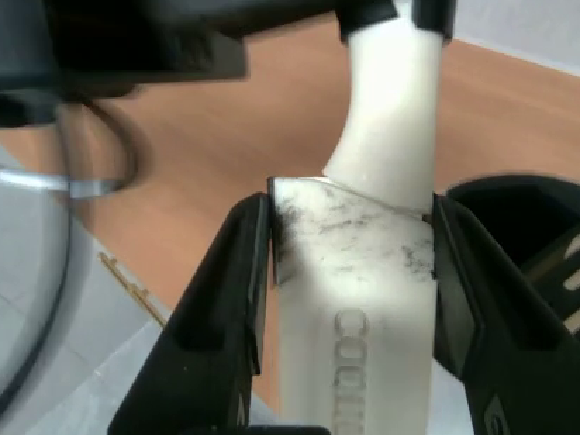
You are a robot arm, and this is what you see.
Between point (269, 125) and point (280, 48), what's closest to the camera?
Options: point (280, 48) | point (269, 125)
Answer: point (269, 125)
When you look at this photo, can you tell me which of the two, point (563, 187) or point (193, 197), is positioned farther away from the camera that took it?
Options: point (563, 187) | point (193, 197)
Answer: point (193, 197)
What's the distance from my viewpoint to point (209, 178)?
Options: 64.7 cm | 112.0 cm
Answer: 64.7 cm
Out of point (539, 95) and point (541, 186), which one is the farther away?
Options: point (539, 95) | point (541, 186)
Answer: point (539, 95)
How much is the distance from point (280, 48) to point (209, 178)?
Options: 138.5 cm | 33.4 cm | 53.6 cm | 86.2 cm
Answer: 33.4 cm
